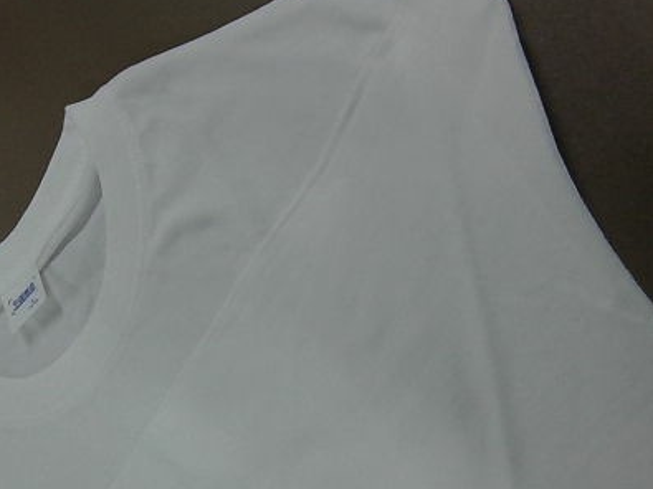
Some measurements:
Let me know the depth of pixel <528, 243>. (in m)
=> about 0.279 metres
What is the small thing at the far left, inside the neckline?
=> A white tag with blue print
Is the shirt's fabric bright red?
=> No, it's white.
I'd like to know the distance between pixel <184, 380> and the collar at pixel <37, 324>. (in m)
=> about 0.097 metres
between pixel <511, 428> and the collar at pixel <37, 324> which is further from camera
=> the collar at pixel <37, 324>
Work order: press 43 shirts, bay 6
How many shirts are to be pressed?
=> The work order calls for 43 shirts to be pressed.
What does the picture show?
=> A white crew-neck shirt with visible creases lies flat on a dark brown surface, with a label inside its neck.
